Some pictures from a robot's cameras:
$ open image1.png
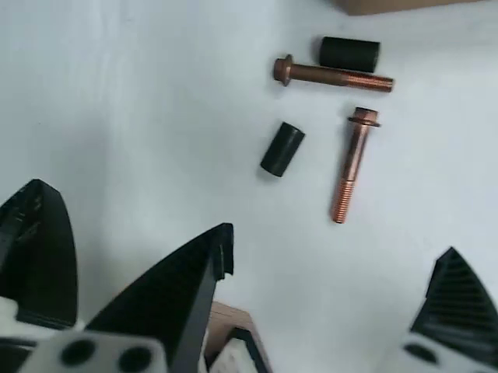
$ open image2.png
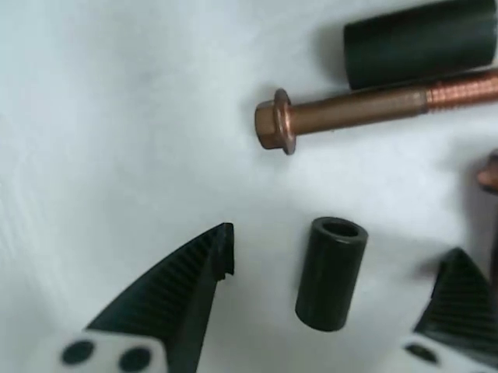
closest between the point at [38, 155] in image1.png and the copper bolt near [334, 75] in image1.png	The copper bolt near [334, 75] in image1.png.
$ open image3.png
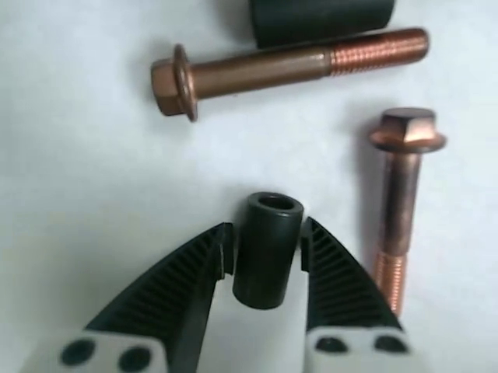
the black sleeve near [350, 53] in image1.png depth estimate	20.7 cm.
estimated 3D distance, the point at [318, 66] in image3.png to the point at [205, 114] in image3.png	4.4 cm.
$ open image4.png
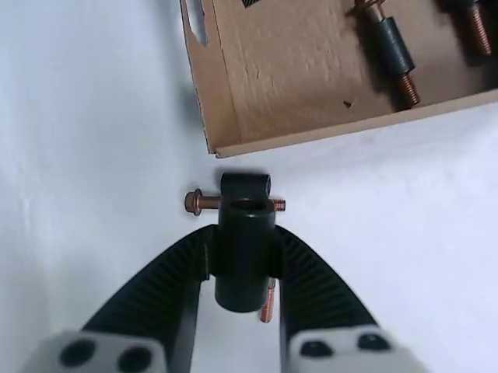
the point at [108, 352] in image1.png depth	7.3 cm.
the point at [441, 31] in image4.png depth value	21.5 cm.
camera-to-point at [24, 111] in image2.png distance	15.0 cm.
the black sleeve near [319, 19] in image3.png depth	10.2 cm.
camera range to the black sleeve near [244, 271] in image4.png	12.6 cm.
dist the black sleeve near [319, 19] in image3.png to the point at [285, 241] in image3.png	7.3 cm.
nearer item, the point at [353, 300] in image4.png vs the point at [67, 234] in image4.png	The point at [353, 300] in image4.png.
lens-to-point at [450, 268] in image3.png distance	16.0 cm.
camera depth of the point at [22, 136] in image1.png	33.7 cm.
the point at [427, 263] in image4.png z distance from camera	24.4 cm.
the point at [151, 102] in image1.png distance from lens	28.0 cm.
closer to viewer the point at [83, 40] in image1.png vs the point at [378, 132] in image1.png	The point at [378, 132] in image1.png.
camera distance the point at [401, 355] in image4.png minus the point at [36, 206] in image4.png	-23.7 cm.
